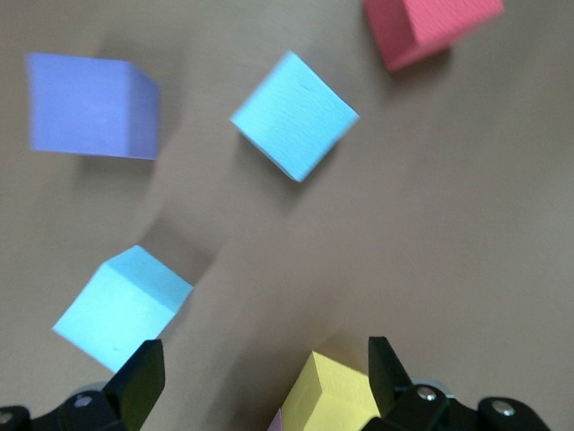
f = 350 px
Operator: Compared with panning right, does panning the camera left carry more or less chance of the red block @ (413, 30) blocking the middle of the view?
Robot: less
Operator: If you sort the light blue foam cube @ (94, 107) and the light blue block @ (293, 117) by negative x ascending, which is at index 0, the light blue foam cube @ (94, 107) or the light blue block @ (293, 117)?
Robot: the light blue block
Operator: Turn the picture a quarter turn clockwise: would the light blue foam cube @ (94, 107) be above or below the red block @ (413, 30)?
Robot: above
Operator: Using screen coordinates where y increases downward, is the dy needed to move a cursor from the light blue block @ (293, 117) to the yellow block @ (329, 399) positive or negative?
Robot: positive
